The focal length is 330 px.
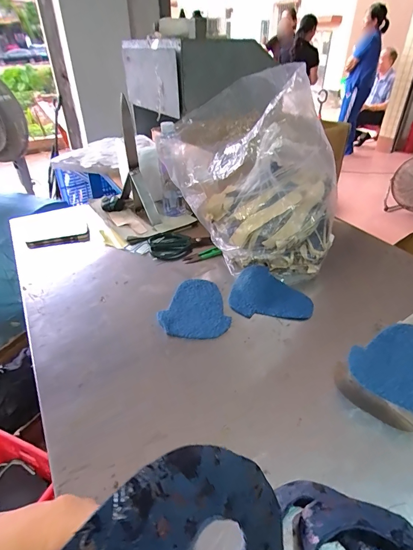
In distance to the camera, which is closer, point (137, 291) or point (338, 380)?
point (338, 380)

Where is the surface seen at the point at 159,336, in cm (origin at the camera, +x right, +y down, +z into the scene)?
(-8.0, 10.5, 56.5)

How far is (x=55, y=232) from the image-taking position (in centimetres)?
84.9

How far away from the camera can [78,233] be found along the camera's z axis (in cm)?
85.9

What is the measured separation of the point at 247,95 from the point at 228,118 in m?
0.063

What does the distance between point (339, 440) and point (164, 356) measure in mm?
270

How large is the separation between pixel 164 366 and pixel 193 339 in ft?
0.233

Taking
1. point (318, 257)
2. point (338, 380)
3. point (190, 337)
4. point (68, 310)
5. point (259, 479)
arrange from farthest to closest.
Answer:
1. point (318, 257)
2. point (68, 310)
3. point (190, 337)
4. point (338, 380)
5. point (259, 479)

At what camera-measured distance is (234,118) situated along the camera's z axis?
0.718m

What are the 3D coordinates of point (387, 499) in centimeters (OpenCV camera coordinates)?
(20.0, 24.8, 36.6)

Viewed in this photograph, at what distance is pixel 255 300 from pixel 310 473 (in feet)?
1.008

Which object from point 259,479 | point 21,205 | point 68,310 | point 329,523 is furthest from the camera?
point 21,205

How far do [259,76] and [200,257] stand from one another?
1.265ft

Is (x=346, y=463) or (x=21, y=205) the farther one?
(x=21, y=205)

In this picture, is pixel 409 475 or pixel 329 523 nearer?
pixel 329 523

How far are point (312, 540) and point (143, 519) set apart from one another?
0.866 feet

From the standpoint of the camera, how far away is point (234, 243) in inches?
27.72

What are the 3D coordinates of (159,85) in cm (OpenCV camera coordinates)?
(-16.6, -67.4, 117.6)

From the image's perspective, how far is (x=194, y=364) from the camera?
0.509 m

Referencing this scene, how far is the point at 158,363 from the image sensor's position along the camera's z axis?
51.7 centimetres

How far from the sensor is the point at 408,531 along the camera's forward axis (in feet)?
1.054

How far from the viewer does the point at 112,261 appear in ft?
2.521

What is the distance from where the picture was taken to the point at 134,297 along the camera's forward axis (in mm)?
656
